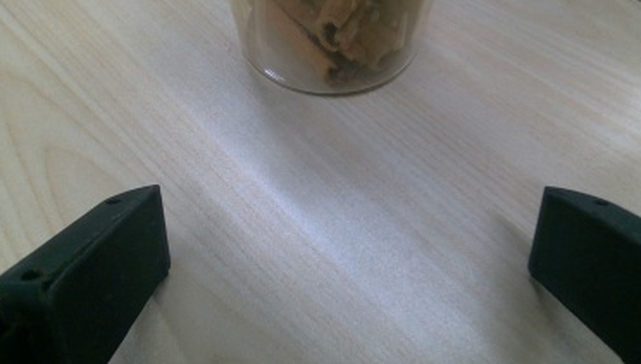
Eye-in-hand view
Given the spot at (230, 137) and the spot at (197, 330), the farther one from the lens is the spot at (230, 137).
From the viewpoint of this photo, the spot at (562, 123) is 5 inches away.
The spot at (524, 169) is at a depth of 4 inches.
